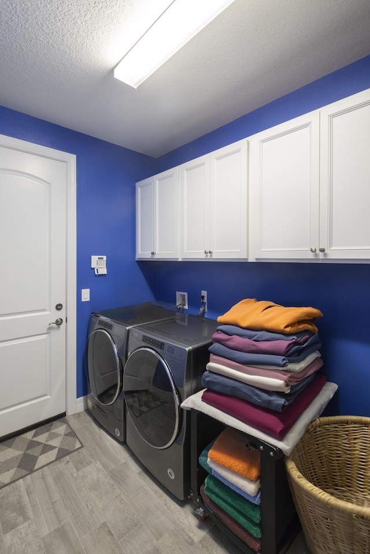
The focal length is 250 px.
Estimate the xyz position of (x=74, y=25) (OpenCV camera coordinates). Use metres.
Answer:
(-0.53, -1.21, 1.21)

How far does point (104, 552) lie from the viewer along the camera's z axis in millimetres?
1175

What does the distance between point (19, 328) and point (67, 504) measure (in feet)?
3.96

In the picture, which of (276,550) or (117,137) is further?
(117,137)

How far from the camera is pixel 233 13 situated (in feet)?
3.72

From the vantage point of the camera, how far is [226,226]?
1676mm

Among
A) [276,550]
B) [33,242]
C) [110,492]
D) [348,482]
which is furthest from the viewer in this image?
[33,242]

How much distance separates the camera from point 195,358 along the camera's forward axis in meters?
1.39

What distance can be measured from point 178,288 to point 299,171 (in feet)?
4.98

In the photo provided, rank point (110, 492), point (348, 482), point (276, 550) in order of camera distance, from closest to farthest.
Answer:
1. point (276, 550)
2. point (348, 482)
3. point (110, 492)

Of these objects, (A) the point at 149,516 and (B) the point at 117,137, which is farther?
(B) the point at 117,137

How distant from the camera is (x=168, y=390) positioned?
1392 mm

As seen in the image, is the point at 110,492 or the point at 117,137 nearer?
the point at 110,492

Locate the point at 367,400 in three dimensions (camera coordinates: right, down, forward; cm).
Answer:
(98, 66, 135)

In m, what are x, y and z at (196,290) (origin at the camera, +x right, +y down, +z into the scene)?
(0.11, 0.13, 2.32)

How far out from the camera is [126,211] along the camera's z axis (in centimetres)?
254

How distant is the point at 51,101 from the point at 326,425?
262 cm

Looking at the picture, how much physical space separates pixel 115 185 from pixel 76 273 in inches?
36.7

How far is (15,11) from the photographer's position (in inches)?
44.7

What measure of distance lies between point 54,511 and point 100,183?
237 centimetres

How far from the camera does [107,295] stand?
2.45m

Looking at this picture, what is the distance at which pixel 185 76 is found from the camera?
1.52 metres

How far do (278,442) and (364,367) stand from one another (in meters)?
0.74
